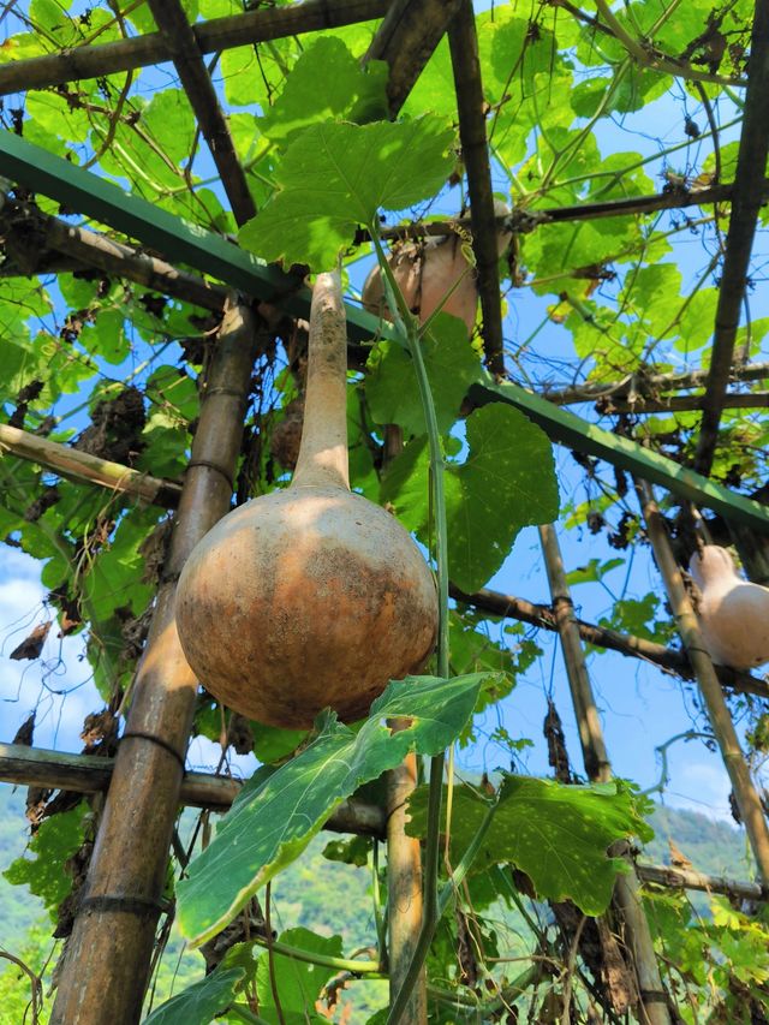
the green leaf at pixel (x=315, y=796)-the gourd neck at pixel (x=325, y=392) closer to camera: the green leaf
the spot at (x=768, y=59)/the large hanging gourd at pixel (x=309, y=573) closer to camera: the large hanging gourd at pixel (x=309, y=573)
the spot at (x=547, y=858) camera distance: 1119 millimetres
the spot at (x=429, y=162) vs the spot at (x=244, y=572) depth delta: 203 millimetres
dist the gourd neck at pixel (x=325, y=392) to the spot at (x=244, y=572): 300 millimetres
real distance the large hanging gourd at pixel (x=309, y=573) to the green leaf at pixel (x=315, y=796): 243 millimetres
